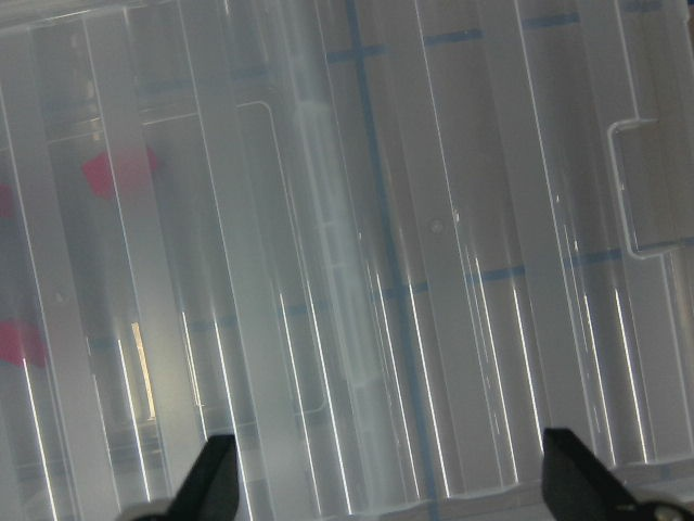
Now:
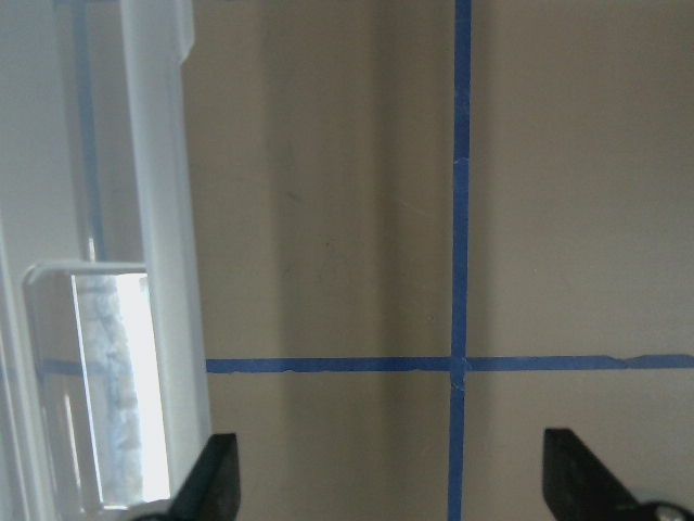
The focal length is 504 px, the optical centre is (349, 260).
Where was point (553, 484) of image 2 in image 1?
on the gripper
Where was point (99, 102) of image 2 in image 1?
[378, 116]
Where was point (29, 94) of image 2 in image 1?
[332, 118]
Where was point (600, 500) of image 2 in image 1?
on the gripper
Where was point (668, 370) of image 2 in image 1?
out of view
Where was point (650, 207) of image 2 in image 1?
out of view
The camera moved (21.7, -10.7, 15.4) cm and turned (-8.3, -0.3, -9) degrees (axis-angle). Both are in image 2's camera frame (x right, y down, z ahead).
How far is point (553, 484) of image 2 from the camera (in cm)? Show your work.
Match in image 1: it moves with the camera, so can't triangulate
Depth by eye ≈ 13.8 cm
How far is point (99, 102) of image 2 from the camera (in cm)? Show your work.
Match in image 1: (378, 116)
Lens distortion: small
Without the rotation = (378, 116) rotated by (8.3, 0.3, 9) degrees = (412, 40)
Shift in x = 412 - 99 = 313 px
Pixels from centre = 412 - 349 = 63 px
Depth = (focal length * move right - pixels from centre * move ahead) / shift = (504 * 21.7 - 63 * 15.4) / 313 = (10936.8 - 970.2) / 313 = 9966.6 / 313 = 31.8 cm
